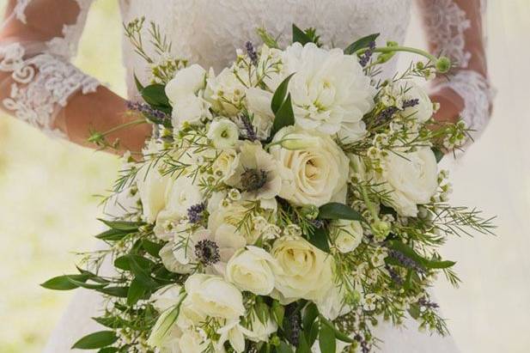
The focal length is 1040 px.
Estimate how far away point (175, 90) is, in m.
1.060
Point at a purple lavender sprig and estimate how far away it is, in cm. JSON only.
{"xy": [149, 112], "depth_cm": 110.1}
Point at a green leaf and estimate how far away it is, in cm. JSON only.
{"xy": [418, 257], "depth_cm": 102.8}
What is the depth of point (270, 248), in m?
1.011
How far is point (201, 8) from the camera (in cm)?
124.0
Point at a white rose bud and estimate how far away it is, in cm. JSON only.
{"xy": [252, 270], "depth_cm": 97.1}
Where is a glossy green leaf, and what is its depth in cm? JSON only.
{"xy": [63, 282], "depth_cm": 104.6}
